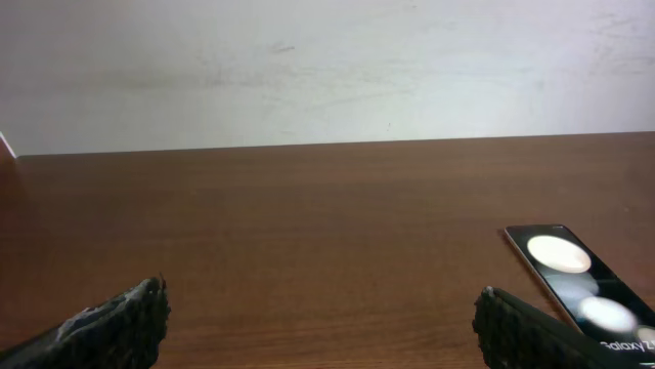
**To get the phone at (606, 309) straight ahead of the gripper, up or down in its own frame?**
Down.

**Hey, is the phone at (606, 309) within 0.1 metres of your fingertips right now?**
No.

